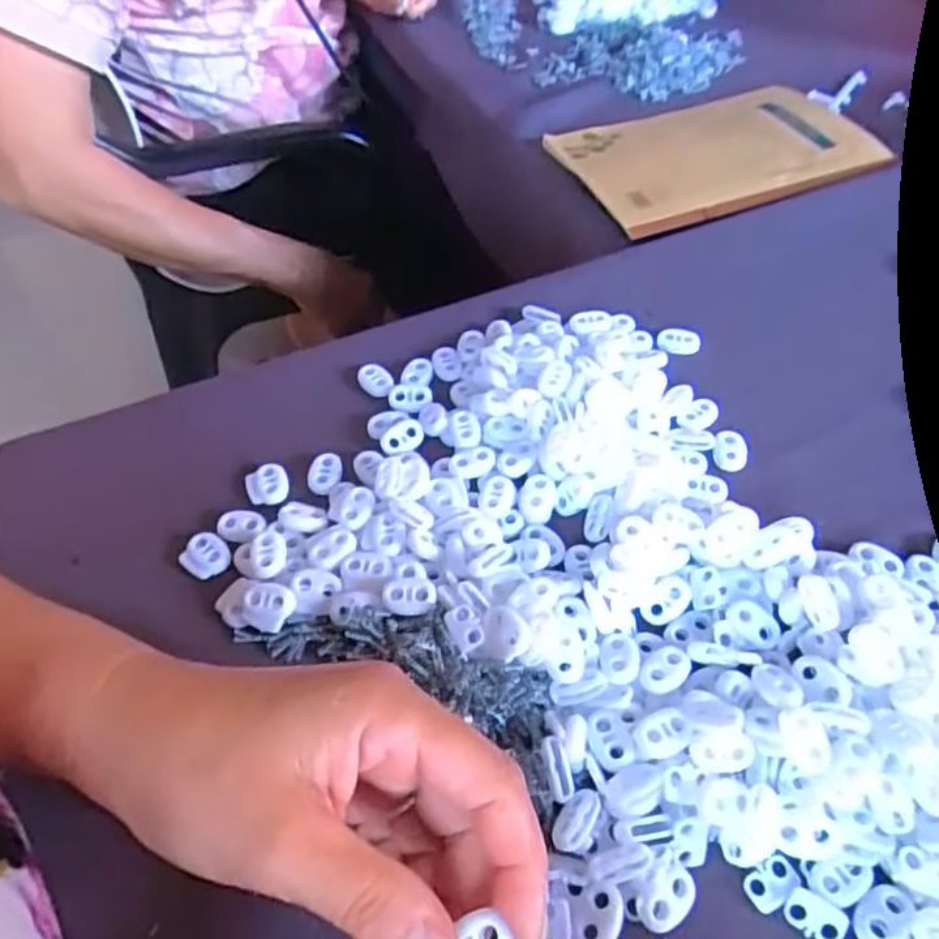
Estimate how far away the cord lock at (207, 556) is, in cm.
33.7
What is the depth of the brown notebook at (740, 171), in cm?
54.9
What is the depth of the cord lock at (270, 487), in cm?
35.8
